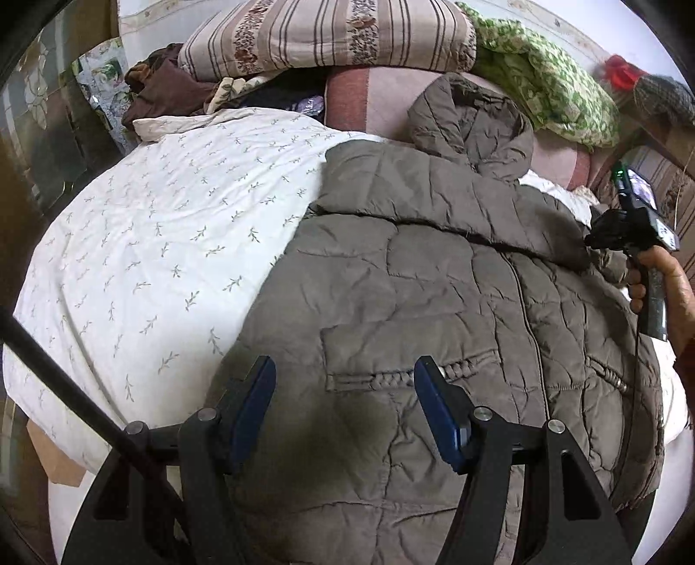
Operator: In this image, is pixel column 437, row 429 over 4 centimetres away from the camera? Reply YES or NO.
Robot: YES
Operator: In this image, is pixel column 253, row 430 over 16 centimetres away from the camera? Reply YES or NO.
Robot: NO
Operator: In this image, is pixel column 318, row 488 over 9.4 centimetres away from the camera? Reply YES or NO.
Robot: YES
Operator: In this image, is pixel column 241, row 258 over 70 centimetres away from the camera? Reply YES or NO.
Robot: NO
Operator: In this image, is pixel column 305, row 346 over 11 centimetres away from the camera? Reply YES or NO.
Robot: YES
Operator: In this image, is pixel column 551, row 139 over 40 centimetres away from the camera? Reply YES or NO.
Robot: YES
